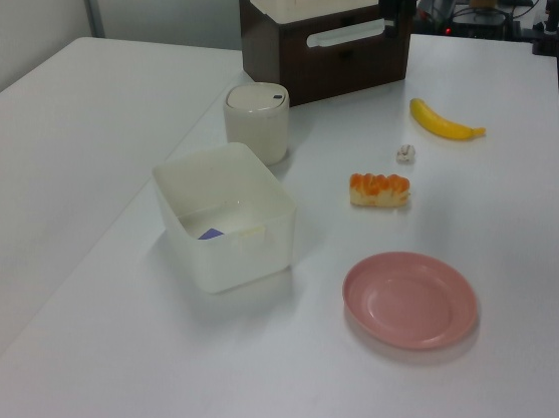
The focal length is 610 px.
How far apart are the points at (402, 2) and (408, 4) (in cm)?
9.3
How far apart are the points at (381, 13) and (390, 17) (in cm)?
1.7
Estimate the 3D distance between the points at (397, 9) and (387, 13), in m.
0.024
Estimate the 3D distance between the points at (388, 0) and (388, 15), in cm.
2.4
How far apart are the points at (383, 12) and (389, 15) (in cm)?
1.2
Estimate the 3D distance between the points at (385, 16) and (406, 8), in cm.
12.4
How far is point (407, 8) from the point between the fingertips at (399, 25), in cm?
4.6
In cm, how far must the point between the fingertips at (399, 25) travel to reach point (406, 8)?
4.6
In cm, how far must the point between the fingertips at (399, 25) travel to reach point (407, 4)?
4.8
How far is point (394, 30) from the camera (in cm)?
101.8
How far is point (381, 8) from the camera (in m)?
0.985
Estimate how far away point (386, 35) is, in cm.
102.5
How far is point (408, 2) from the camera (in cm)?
107.4
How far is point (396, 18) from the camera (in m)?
1.000
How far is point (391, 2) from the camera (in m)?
0.967
